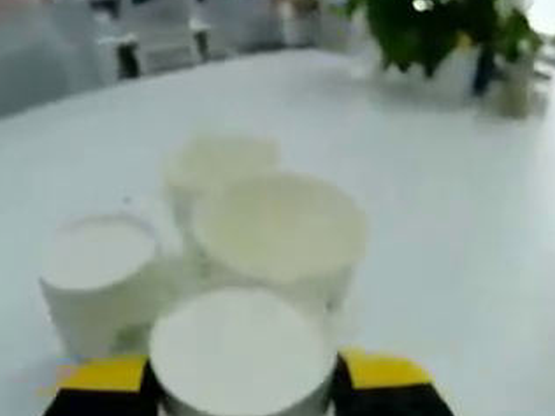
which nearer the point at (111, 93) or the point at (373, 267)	The point at (373, 267)
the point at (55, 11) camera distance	27 inches
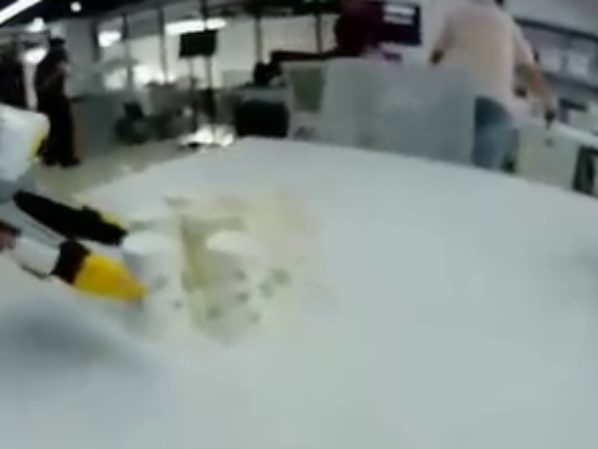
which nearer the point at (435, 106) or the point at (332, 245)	The point at (332, 245)
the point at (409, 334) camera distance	15 inches
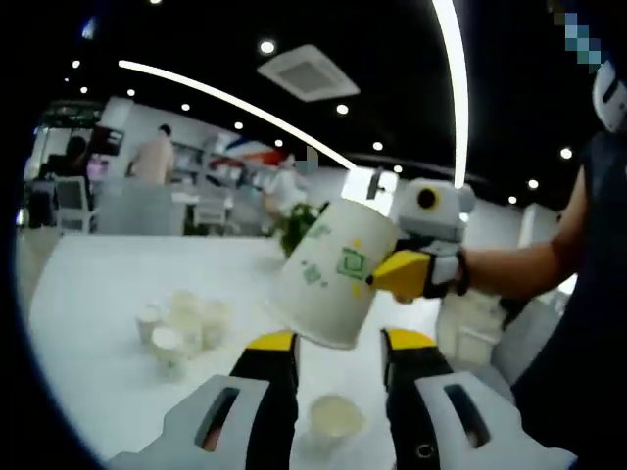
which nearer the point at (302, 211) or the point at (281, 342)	The point at (281, 342)
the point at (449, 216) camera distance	8 inches
